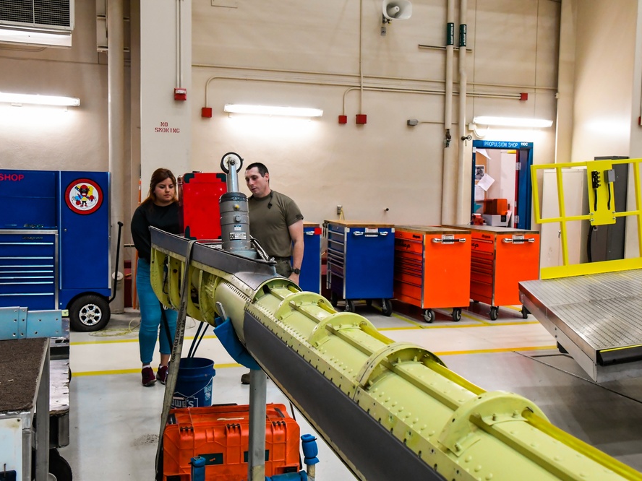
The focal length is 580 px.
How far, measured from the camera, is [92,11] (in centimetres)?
753

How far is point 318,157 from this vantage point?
8308 millimetres

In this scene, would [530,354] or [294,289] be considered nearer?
[294,289]

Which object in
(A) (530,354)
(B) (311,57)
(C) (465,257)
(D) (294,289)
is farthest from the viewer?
(B) (311,57)

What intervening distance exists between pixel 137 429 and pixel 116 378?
3.63ft

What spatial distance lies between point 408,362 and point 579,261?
7965 millimetres

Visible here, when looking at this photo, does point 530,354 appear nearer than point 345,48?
Yes

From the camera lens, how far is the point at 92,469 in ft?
10.2

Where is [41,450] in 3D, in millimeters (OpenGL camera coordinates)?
(-1068, -803, -2245)

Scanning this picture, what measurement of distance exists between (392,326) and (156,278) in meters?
3.61

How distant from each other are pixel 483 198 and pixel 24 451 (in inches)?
453

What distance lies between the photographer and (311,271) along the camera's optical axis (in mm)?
6985

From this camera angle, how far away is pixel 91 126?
7.57 meters

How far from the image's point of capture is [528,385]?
4639mm

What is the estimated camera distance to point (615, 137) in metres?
8.27

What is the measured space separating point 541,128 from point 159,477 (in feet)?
27.2

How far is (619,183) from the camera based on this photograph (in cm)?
802

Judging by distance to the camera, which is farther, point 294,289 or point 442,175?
point 442,175

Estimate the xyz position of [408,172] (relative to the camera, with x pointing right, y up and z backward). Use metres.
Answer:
(1.32, 1.02, -8.67)

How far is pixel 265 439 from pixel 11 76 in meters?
6.57

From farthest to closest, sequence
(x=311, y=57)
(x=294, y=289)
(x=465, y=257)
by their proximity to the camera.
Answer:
(x=311, y=57) → (x=465, y=257) → (x=294, y=289)

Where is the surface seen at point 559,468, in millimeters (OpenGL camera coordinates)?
(348, -332, -837)

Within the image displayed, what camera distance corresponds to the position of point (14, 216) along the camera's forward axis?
586 cm
